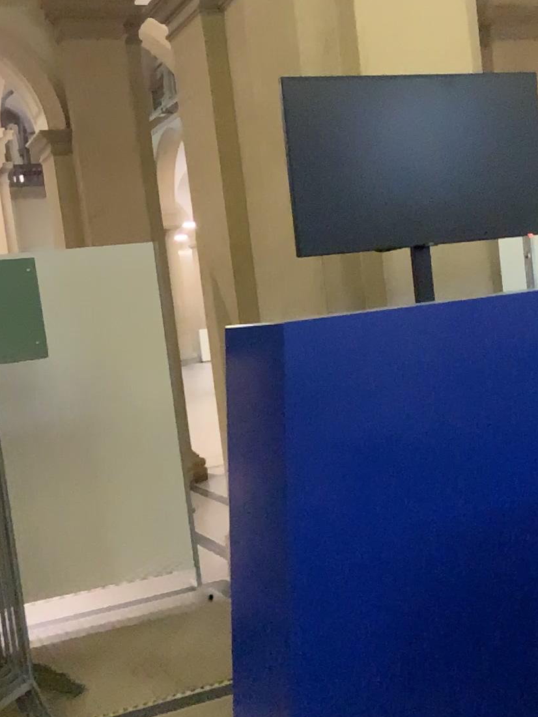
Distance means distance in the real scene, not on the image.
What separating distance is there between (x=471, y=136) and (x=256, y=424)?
119 centimetres

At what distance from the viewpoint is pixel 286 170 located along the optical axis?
3.23 metres

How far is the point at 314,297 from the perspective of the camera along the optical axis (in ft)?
14.5

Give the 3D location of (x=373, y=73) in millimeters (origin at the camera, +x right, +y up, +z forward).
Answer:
(435, 1183, 4310)

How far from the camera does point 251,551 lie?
3.03m

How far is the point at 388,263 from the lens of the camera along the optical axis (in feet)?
13.5

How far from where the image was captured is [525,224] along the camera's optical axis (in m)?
3.46

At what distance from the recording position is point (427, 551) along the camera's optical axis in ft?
9.93

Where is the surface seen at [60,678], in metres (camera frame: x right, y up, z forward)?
(-0.87, -1.34, 4.39)

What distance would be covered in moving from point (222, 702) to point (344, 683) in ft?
4.04

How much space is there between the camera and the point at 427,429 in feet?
9.92

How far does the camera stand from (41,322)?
14.3 ft

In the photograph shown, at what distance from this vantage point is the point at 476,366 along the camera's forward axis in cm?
309

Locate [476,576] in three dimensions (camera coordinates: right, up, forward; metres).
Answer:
(0.62, -0.65, 3.09)
